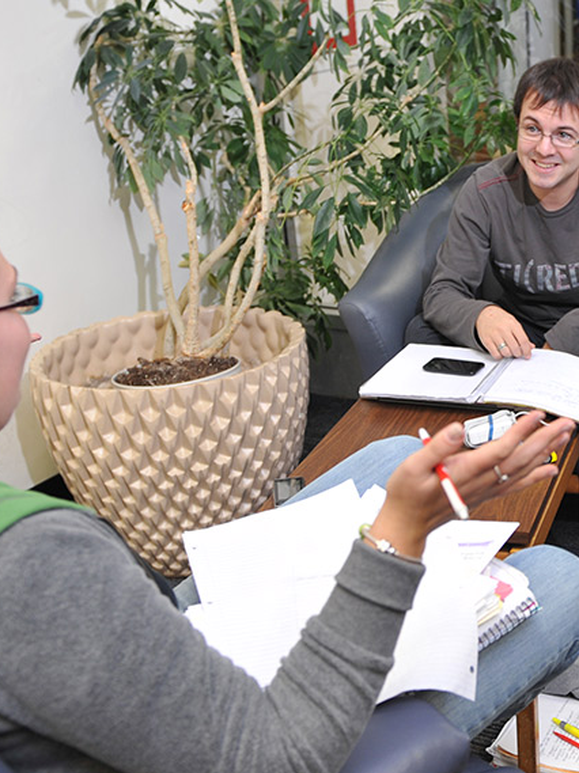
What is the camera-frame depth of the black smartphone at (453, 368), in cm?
250.6
